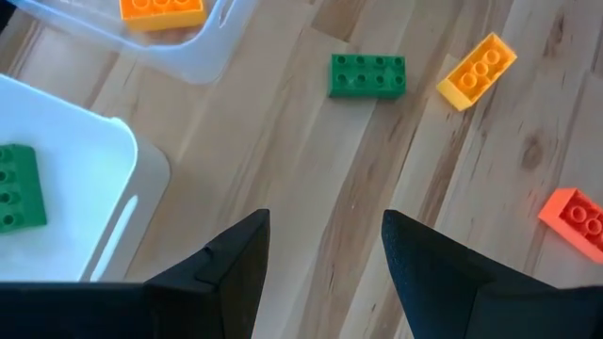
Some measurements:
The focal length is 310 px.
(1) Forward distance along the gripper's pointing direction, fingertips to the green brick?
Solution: 112 mm
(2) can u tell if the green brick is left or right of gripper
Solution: Left
